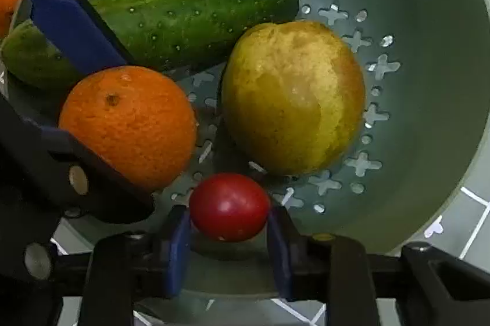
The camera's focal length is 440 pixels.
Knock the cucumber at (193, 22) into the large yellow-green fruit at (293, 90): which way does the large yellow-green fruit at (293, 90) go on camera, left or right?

right

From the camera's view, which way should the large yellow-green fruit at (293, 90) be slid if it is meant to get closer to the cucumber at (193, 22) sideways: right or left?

left

